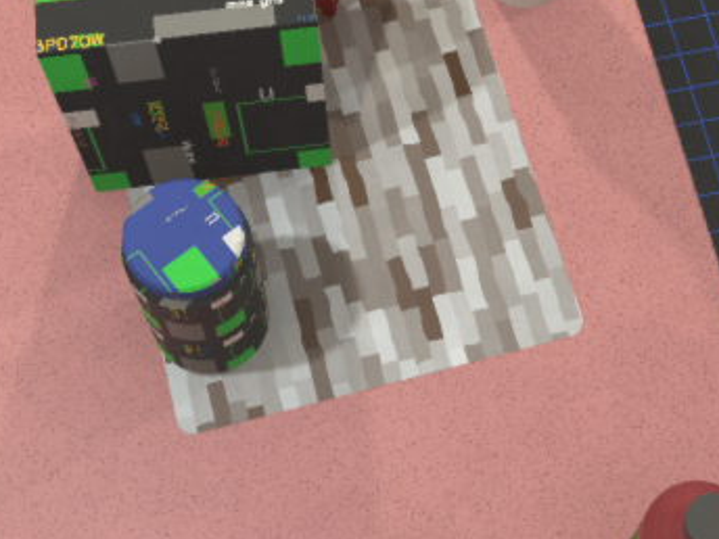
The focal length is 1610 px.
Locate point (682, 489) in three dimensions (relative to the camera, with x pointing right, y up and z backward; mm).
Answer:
(173, -117, -880)

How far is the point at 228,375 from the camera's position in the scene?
102.0 cm

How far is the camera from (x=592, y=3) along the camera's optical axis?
1109 millimetres

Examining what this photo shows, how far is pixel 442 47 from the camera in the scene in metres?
1.100

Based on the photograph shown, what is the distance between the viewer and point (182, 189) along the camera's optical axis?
0.907 m

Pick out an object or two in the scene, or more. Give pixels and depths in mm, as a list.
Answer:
- box (187, 63): 918 mm
- jar (195, 274): 888 mm

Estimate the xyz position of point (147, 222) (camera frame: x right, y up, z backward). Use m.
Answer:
(-0.118, 0.026, -0.900)

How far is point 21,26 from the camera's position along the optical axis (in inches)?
43.93

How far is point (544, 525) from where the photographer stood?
0.981 metres

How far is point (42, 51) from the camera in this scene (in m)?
0.889

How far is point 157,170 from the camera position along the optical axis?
104.6 cm
